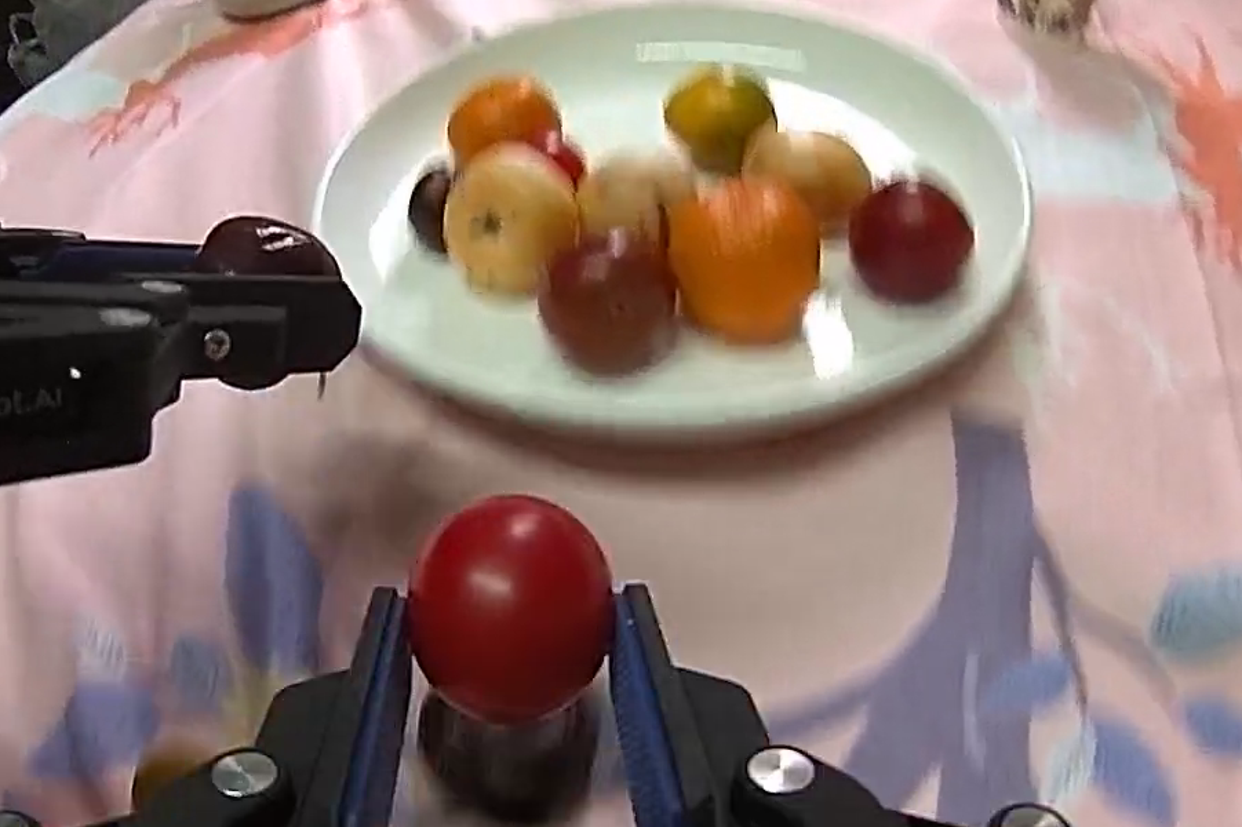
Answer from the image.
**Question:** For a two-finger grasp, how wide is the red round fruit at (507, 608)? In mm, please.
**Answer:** Best guess: 29mm.

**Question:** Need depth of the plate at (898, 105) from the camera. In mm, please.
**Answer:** Close to 306mm.

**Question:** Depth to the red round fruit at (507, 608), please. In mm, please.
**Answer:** It's roughly 111mm from the lens.

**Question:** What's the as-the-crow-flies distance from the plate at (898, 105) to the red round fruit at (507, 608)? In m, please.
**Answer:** It comes to 0.290m.

